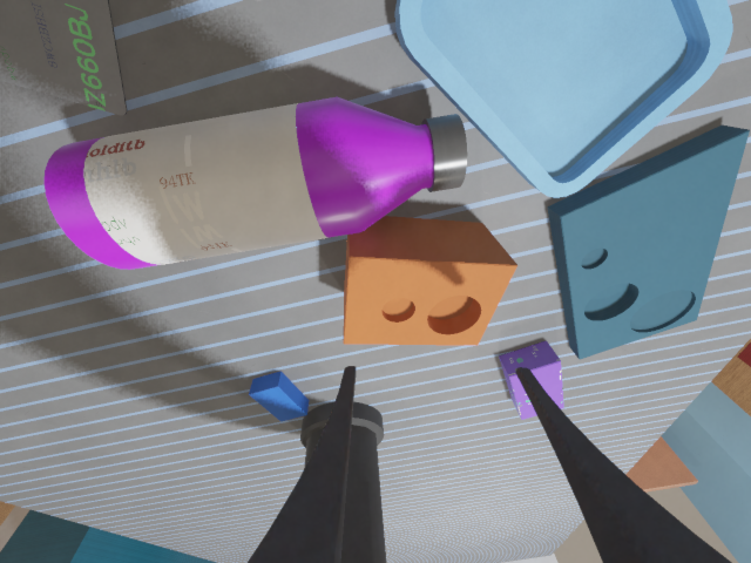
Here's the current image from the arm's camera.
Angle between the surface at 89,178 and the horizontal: 40 deg
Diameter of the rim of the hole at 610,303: 38 mm
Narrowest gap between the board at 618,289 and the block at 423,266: 40 mm
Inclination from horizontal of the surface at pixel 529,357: 90 deg
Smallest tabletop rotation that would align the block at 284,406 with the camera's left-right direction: 71 deg
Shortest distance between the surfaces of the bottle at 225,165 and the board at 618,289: 76 mm
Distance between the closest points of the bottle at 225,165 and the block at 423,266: 5 mm
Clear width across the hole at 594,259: 17 mm
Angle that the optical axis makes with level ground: 52 deg
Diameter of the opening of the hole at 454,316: 31 mm
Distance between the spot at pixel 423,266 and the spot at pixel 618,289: 183 mm
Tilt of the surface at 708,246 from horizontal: 0 deg
